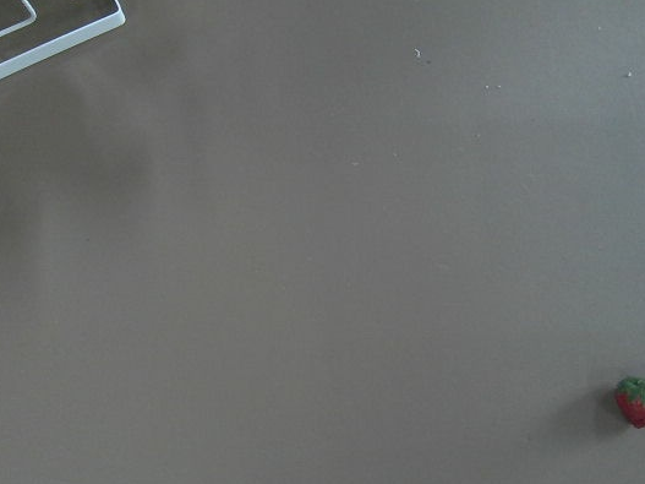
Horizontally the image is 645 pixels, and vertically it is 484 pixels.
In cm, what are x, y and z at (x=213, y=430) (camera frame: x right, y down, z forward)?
(-7.4, 12.9, 38.4)

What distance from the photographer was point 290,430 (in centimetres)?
38.9

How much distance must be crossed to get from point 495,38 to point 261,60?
188mm

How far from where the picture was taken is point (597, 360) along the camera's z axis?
418 mm

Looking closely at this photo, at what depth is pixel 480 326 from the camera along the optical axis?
41.5 cm

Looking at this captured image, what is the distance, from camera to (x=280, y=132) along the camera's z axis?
43.2cm

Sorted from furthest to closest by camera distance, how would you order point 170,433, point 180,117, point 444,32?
point 444,32
point 180,117
point 170,433

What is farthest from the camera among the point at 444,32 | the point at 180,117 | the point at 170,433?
the point at 444,32

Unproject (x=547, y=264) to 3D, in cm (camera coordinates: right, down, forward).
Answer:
(17.0, 1.7, 43.0)

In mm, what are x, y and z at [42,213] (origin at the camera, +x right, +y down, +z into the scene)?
(-198, -20, 404)

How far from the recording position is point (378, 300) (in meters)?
0.412

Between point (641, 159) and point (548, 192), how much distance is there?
85 millimetres

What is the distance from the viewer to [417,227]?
1.399 ft

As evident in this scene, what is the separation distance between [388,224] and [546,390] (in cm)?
16.7

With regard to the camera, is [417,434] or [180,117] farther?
[180,117]

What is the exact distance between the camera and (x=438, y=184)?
17.11 inches

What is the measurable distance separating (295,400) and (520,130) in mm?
269

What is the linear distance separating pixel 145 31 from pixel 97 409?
0.916ft

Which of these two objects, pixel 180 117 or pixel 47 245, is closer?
pixel 47 245

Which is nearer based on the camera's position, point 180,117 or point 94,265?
point 94,265

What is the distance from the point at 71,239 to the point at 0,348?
87 millimetres

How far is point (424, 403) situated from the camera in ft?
1.313

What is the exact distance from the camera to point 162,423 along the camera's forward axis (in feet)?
1.255
